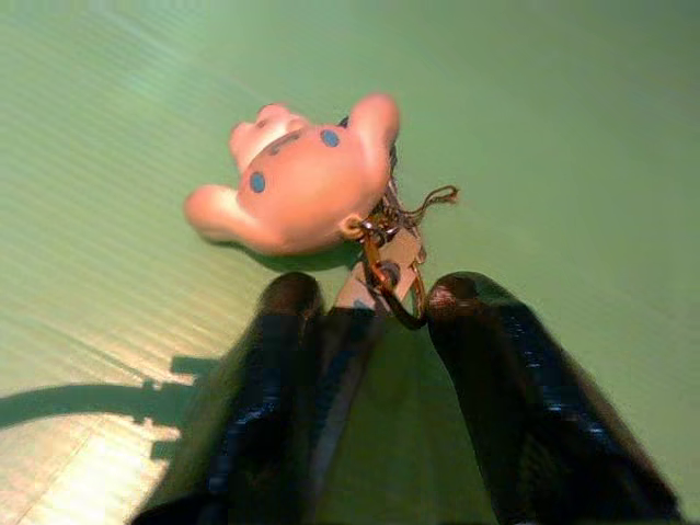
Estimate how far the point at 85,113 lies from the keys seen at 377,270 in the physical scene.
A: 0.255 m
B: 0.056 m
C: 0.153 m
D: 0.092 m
D

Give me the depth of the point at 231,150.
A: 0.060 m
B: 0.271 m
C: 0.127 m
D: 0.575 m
C

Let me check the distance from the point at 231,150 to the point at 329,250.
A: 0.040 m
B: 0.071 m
A

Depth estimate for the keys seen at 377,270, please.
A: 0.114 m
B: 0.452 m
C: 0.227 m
A

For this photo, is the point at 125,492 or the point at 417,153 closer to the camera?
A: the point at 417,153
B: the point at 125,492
B

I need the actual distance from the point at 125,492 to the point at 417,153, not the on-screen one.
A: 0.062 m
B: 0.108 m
B

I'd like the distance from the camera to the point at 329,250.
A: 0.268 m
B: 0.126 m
B

